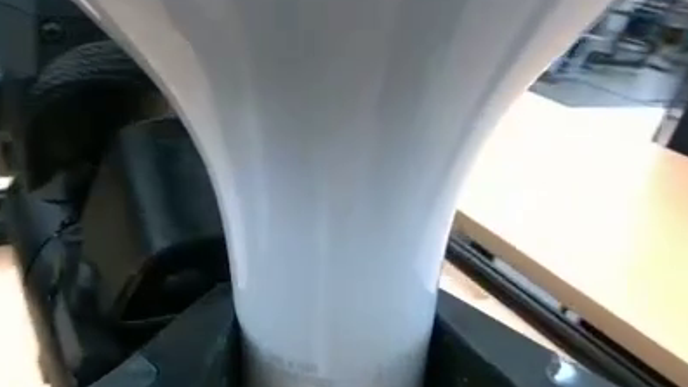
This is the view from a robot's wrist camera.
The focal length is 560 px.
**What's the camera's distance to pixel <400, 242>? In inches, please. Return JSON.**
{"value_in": 2.8}

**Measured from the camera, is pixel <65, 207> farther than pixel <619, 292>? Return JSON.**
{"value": false}

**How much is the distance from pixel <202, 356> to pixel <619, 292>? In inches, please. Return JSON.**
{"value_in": 23.1}

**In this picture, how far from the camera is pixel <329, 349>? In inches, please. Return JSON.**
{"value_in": 3.1}

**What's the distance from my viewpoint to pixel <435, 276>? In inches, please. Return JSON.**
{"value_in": 3.2}

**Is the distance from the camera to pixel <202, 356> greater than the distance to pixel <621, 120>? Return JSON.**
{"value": false}

